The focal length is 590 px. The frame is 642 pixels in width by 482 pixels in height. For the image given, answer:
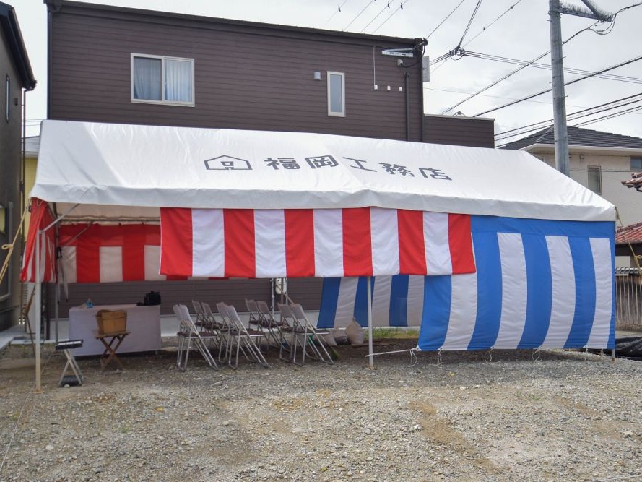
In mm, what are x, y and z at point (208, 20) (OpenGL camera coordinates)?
(-2351, 4594, -12320)

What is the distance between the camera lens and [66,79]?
1135cm

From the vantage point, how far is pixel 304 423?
4.91m

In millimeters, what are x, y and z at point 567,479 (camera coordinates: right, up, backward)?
(1654, -1596, -3999)

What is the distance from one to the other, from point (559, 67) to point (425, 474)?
8.08 meters

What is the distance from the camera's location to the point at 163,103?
12.0 metres

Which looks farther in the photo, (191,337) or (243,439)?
(191,337)

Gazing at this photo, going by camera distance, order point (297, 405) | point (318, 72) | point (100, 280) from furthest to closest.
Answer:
point (318, 72) → point (100, 280) → point (297, 405)

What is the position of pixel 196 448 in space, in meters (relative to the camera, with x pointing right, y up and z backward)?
(-0.91, -1.51, -4.30)

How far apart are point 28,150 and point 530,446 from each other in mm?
15031

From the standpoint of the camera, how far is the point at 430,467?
162 inches

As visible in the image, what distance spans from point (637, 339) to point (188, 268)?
7077 mm

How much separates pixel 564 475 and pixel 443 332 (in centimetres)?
331

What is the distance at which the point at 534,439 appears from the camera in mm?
4703

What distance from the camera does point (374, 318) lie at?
401 inches

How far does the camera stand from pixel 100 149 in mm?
6889

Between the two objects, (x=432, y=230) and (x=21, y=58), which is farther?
(x=21, y=58)

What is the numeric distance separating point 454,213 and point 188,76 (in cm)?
727

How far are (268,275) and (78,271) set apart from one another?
4110mm

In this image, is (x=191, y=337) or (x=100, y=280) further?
(x=100, y=280)

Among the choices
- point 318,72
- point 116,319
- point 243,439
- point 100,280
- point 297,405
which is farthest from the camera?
point 318,72

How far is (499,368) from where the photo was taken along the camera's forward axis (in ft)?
24.3

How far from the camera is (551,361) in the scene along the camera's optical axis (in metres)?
7.99
